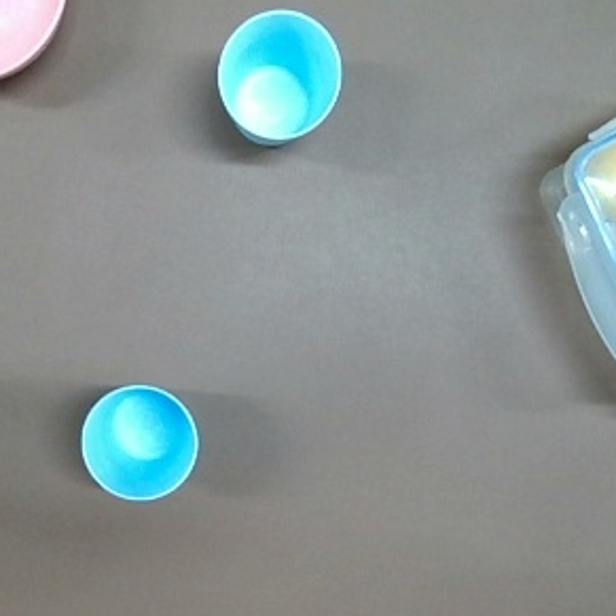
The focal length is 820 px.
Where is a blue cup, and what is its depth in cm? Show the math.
Location: (280, 75)
Endpoints: (251, 17), (309, 133)
Apparent size = √((309 − 251)² + (133 − 17)²) = 130 px
Actual size ≈ 8.3 cm
Distance = focal length × actual size ÷ apparent size = 820 × 8.3 ÷ 130 = 52.4 cm
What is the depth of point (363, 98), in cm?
58.2
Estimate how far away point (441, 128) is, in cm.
58.3
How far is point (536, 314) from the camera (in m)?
0.602
